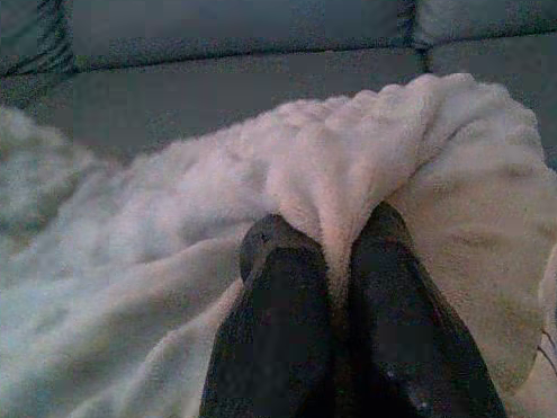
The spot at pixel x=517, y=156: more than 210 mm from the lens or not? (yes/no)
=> no
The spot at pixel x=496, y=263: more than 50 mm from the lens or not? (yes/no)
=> yes
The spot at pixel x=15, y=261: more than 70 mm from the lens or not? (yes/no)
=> yes
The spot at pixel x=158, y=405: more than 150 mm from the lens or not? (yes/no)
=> no
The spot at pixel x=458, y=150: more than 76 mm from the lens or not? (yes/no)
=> yes
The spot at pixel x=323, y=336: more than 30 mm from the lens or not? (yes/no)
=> yes
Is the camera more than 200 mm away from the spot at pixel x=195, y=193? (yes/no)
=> no
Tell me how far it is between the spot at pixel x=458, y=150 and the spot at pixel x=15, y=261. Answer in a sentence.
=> Taking depth into account, the spot at pixel x=458, y=150 and the spot at pixel x=15, y=261 are 140 mm apart.
